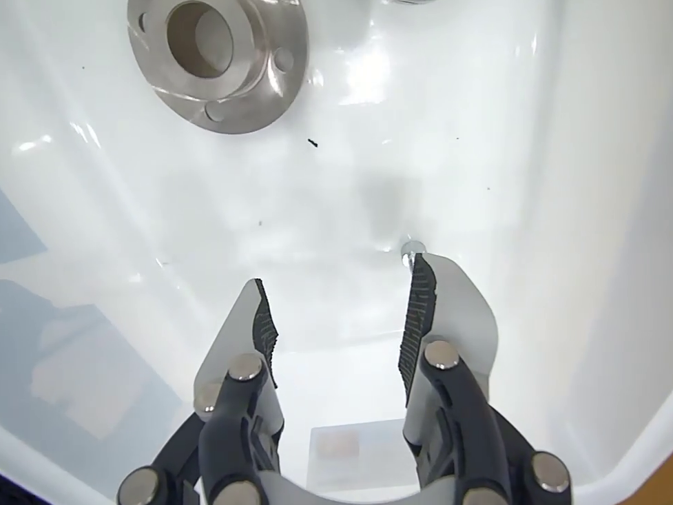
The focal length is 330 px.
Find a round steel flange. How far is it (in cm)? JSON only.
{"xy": [218, 32], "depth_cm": 9.5}
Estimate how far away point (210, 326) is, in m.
0.191
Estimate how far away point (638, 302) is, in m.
0.163
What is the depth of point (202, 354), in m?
0.204
